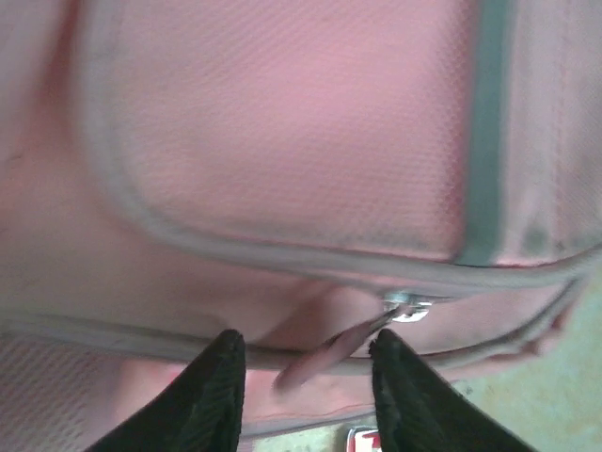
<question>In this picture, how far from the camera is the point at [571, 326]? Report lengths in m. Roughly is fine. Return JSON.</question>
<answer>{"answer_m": 0.25}</answer>
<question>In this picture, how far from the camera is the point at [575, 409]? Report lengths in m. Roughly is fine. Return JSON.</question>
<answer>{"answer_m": 0.25}</answer>
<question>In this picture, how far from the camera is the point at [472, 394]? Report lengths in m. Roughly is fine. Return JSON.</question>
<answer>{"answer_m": 0.22}</answer>
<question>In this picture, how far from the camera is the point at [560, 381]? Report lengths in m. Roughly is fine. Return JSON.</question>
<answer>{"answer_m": 0.25}</answer>
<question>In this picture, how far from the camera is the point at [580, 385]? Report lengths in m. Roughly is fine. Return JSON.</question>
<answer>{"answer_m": 0.25}</answer>
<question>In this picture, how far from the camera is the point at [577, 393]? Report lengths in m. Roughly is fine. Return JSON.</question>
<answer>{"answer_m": 0.25}</answer>
